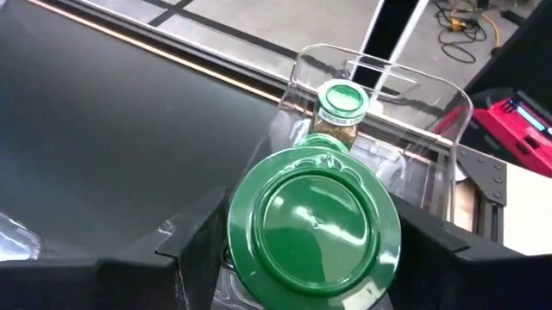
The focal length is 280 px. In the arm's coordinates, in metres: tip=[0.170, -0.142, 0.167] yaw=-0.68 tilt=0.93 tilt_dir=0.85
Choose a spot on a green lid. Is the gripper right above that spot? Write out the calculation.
Green lid: pixel (315, 219)
Spot straight below the gripper: (303, 201)
Gap right in the picture ≈ -0.002 m
Gap up in the picture ≈ -0.018 m
Picture right, in the arm's axes = (cos(yaw), sin(yaw)) = (cos(-0.68), sin(-0.68)) = (0.778, -0.629)
Picture up, in the arm's axes = (-sin(yaw), cos(yaw)) = (0.629, 0.778)
Move = gap right × picture right + gap up × picture up = -0.002 × (0.778, -0.629) + (-0.018) × (0.629, 0.778) = (-0.013, -0.013) m
Target = tip + move = (0.170, -0.142) + (-0.013, -0.013) = (0.157, -0.155) m
Length of the move = √((-0.013)² + (-0.013)²) = 0.018 m
Lined up (within 0.02 m)? 0.018 < 0.02, so yes
